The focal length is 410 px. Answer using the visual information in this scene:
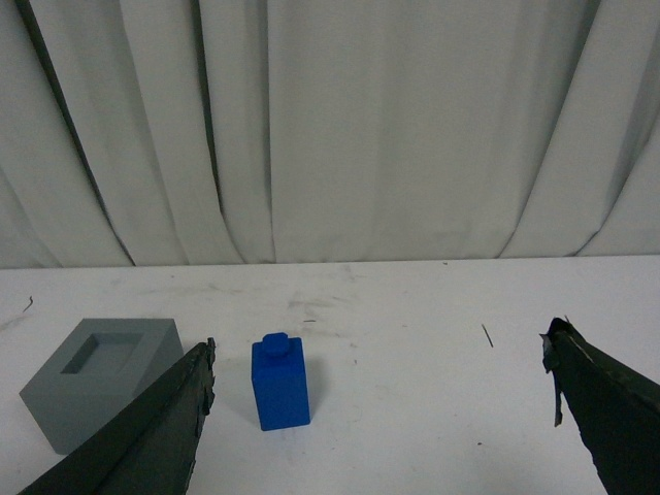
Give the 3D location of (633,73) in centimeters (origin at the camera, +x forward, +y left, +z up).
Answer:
(45.0, -33.5, 19.8)

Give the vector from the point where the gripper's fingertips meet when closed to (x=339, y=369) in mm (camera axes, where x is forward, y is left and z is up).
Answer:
(337, -2, -102)

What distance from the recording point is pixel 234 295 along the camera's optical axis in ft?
1.824

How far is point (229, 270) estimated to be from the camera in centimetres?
60.9

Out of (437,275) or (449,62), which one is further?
(437,275)

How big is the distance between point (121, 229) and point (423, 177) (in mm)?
416

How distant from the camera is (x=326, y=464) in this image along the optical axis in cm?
34.4

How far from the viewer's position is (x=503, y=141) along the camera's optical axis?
0.502 meters

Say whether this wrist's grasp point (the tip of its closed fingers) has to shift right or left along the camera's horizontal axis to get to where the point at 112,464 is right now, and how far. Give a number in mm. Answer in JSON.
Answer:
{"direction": "left", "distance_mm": 42}

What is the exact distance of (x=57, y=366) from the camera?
1.106ft

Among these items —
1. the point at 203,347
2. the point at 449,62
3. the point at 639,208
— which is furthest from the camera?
the point at 639,208

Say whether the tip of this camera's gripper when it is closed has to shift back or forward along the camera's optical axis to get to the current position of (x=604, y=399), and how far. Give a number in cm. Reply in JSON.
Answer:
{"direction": "back", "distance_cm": 1.9}

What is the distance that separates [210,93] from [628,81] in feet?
1.527

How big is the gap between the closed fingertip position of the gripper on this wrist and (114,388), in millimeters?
293

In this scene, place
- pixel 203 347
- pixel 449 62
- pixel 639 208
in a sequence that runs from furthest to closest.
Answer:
pixel 639 208 > pixel 449 62 > pixel 203 347

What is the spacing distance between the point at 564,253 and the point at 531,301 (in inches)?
5.45

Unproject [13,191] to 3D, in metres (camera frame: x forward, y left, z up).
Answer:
(0.525, 0.409, 0.079)

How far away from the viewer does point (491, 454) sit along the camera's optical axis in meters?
0.350

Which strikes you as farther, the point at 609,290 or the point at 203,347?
the point at 609,290

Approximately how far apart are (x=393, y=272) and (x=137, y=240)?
369mm

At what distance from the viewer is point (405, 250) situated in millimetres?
606

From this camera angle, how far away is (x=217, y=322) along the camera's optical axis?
51.0 cm

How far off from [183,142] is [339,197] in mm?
203

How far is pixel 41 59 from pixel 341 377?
467 mm

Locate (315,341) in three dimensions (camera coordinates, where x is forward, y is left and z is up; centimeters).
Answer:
(47.5, 1.8, -10.3)

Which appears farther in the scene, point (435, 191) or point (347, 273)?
point (347, 273)

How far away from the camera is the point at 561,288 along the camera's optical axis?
560 millimetres
